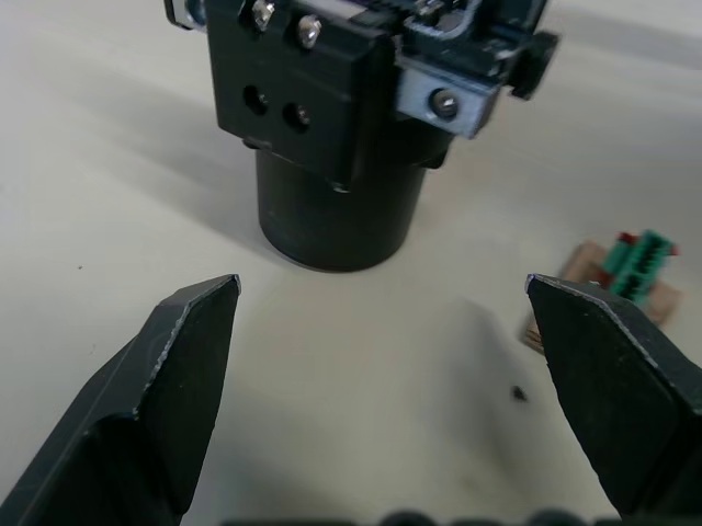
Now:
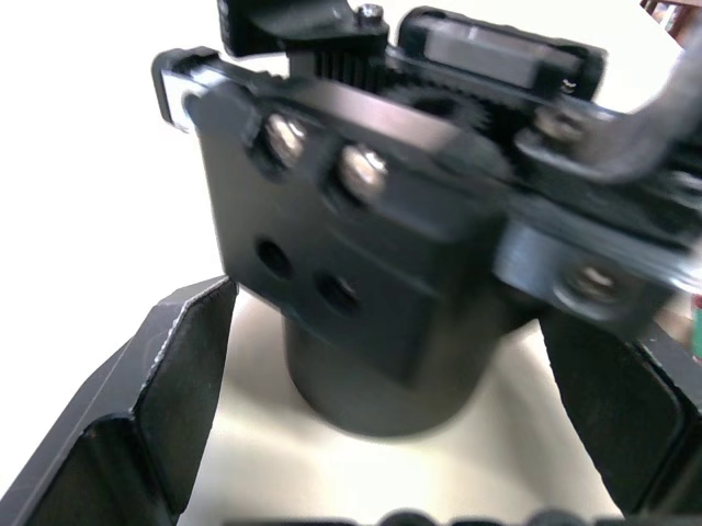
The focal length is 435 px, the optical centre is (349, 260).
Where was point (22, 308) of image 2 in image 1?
[85, 157]
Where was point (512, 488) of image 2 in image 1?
[406, 319]
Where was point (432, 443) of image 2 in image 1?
[357, 284]
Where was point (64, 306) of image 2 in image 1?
[114, 160]
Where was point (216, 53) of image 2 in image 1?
out of view
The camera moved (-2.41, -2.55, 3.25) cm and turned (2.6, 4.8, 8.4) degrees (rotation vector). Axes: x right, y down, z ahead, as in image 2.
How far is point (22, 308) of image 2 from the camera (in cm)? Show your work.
Same point in image 1: (85, 157)
Lens distortion: small
Without the rotation = (85, 157) rotated by (-2.6, -4.8, -8.4) degrees = (23, 216)
Disparity in y = 216 - 308 = -92 px
Pixels from centre = 216 - 260 = -44 px
Depth = (focal length * move down - pixels from centre * move ahead) / disparity = (435 * (-2.55) - (-44) * 3.25) / (-92) = (-1109.25 - (-143)) / (-92) = -966.25 / (-92) = 10.5 cm
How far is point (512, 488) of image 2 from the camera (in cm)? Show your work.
Same point in image 1: (406, 319)
Lens distortion: small
Without the rotation = (406, 319) rotated by (-2.6, -4.8, -8.4) degrees = (379, 332)
Disparity in y = 332 - 488 = -156 px
Pixels from centre = 332 - 260 = 72 px
Depth = (focal length * move down - pixels from centre * move ahead) / disparity = (435 * (-2.55) - 72 * 3.25) / (-156) = (-1109.25 - 234) / (-156) = -1343.25 / (-156) = 8.6 cm
